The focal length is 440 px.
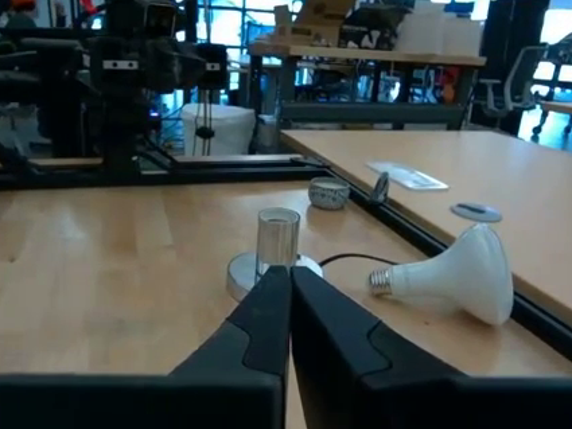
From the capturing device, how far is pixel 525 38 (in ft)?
15.277

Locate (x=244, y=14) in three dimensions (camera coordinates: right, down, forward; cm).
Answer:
(-43.0, -204.2, 439.7)

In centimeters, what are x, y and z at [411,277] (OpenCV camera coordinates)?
(12.0, 6.1, 44.0)

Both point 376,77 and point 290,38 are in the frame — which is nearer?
point 290,38

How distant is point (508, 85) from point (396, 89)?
2.371 metres

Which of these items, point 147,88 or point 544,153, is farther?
point 544,153

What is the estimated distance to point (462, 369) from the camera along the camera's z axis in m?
0.365

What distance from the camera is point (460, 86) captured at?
8.577 feet

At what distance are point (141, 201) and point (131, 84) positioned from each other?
178 mm

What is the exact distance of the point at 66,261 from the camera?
1.493 ft

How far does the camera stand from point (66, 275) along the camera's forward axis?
0.433 metres

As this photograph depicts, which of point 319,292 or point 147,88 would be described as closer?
point 319,292

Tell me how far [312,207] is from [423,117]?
2.080m

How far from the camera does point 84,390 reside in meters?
0.034

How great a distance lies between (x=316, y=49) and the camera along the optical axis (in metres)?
2.168

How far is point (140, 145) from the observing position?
2.300 ft

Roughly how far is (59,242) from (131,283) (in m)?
0.132

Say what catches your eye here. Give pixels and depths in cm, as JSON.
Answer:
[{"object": "lightbulb", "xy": [463, 275], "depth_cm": 40.8}]
